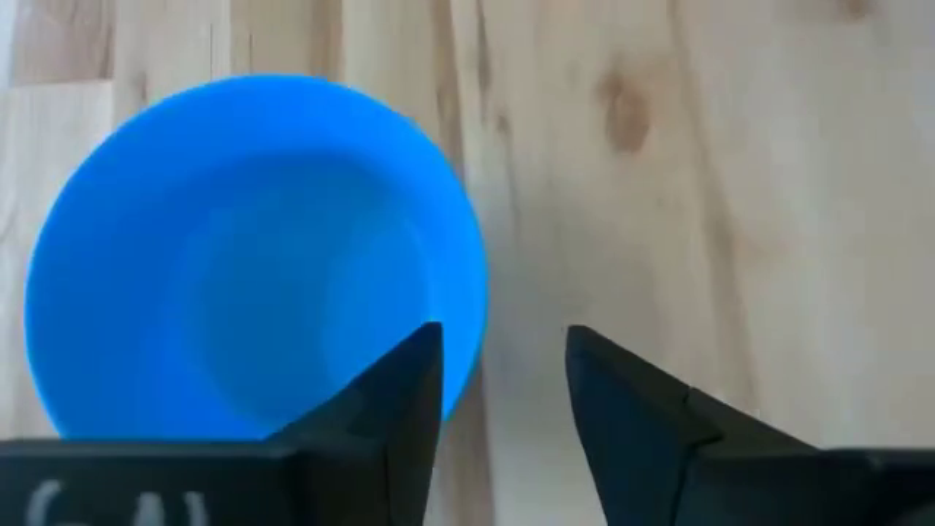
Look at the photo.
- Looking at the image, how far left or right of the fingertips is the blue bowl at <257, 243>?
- Left: 8.7 cm.
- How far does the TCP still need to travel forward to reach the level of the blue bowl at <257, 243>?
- Roughly 6.6 cm.
